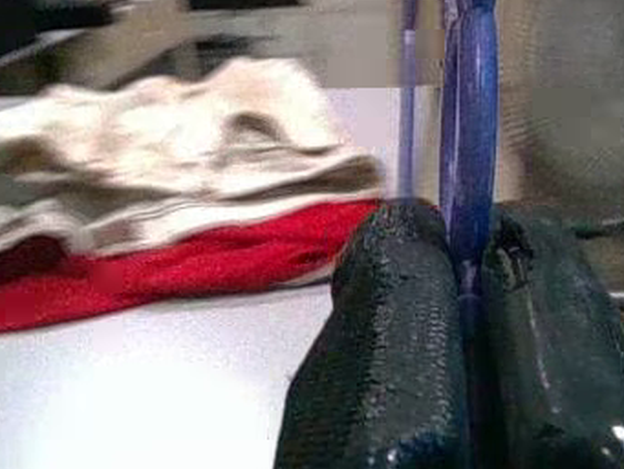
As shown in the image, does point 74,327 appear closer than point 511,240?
No

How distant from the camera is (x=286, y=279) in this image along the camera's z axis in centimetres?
50.6

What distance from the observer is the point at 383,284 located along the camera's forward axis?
0.248 ft

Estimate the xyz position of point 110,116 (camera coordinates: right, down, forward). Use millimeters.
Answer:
(-170, -101, 655)

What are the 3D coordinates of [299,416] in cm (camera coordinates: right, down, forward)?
(-0.1, 1.6, 6.7)

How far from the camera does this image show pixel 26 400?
1.418 feet

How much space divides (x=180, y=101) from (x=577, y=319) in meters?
0.676

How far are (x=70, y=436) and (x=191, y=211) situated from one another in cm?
21.0

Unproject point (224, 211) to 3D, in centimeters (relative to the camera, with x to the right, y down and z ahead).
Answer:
(-6.4, -1.7, 57.3)

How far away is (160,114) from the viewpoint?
0.673m

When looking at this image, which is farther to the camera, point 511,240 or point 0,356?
point 0,356

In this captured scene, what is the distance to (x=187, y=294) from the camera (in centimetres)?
50.9

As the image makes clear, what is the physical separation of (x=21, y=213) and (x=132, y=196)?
0.078 metres

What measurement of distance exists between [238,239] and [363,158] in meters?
0.120

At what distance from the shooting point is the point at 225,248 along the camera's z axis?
54.1cm

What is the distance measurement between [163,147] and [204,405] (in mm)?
273

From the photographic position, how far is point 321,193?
0.594 meters

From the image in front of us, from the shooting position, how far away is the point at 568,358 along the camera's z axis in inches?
2.44

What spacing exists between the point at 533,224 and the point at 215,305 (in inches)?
16.77

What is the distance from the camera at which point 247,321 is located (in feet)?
1.558
